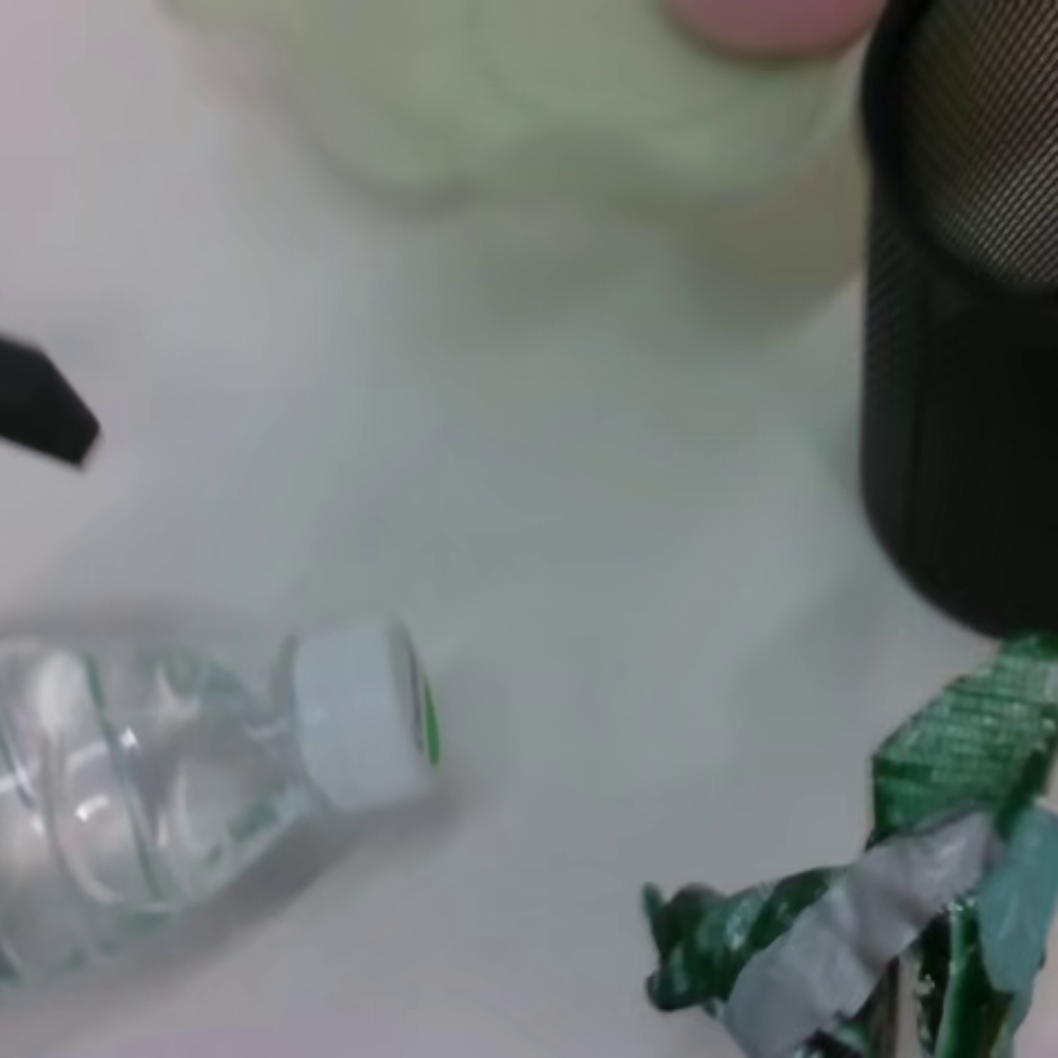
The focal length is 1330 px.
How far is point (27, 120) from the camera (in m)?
0.361
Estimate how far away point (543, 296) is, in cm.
31.0
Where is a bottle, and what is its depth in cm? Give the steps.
Position in the image: (100, 776)
Edges: (100, 637), (188, 909)
Apparent size = sqrt((188 - 100)^2 + (909 - 637)^2) = 286 px
True size ≈ 4.9 cm
Distance from the camera = focal length * true size / apparent size = 1330 * 4.9 / 286 = 22.8 cm
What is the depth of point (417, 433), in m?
0.297
